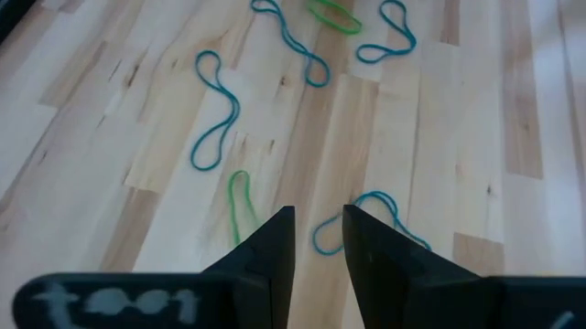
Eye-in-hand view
camera range to pixel (209, 57):
322 mm.
pixel (124, 187) vs pixel (481, 110) nearer:
Pixel (124, 187).
pixel (120, 38) behind pixel (56, 139) (depth):
48 mm.
